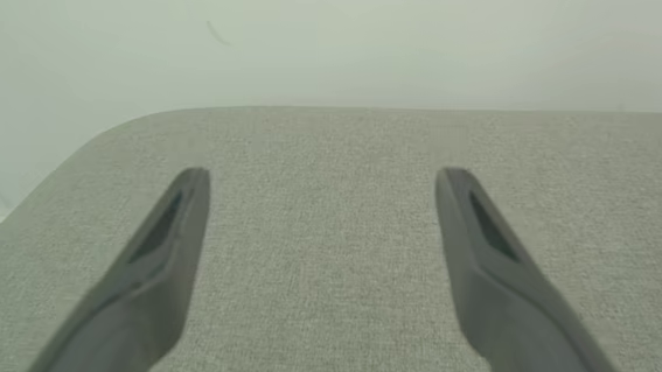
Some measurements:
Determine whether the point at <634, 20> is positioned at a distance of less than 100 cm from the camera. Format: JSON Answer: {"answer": true}
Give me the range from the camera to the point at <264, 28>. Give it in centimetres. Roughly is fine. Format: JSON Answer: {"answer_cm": 60}
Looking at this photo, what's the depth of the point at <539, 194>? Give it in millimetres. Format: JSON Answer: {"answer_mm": 348}
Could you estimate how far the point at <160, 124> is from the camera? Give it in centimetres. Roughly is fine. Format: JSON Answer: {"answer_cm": 48}
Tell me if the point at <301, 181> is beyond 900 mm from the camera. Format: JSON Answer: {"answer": false}
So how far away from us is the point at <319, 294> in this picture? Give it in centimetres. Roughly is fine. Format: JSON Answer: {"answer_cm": 29}
